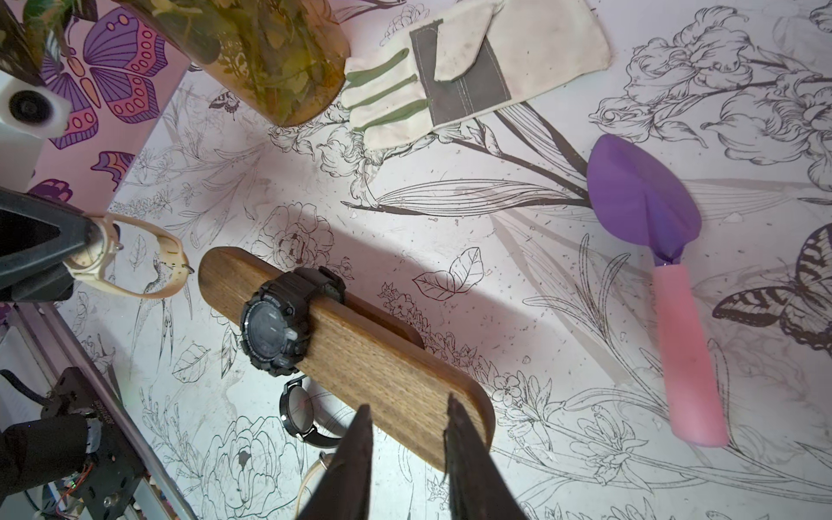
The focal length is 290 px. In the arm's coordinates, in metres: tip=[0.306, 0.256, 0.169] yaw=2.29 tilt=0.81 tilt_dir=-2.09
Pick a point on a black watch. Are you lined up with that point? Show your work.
Black watch: at (275, 311)
Going straight down, the gripper lands at: (452, 391)
Offset right in the picture ≈ -0.113 m
Offset up in the picture ≈ 0.042 m
Picture right, in the arm's axes = (cos(yaw), sin(yaw)) = (cos(2.29), sin(2.29)) = (-0.659, 0.752)
Picture up, in the arm's axes = (-sin(yaw), cos(yaw)) = (-0.752, -0.659)
Move = offset right * picture right + offset up * picture up = -0.113 * (-0.659, 0.752) + 0.042 * (-0.752, -0.659) = (0.043, -0.113) m
Target = tip + move = (0.306, 0.256) + (0.043, -0.113) = (0.349, 0.143) m
Distance to move = sqrt(0.043^2 + (-0.113)^2) = 0.121 m
Lined up (within 0.02 m)? 0.121 >= 0.02, so no
